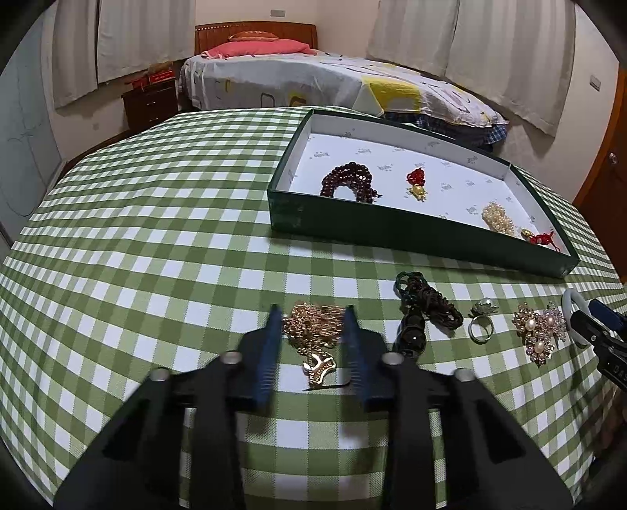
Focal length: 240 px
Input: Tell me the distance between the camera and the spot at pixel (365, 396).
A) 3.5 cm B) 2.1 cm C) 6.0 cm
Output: C
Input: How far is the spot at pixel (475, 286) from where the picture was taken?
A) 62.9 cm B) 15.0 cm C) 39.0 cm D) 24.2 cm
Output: B
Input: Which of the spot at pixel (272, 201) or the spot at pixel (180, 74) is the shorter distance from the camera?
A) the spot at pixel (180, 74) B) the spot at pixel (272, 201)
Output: B
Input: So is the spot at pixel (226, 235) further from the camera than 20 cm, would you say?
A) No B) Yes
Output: A
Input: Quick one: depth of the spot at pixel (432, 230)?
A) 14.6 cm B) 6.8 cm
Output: A
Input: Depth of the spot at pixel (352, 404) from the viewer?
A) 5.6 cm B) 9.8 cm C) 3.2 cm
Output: B
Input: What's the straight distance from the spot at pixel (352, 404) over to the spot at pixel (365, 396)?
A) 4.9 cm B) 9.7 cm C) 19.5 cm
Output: A
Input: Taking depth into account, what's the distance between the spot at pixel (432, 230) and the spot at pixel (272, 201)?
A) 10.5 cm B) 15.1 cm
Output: A
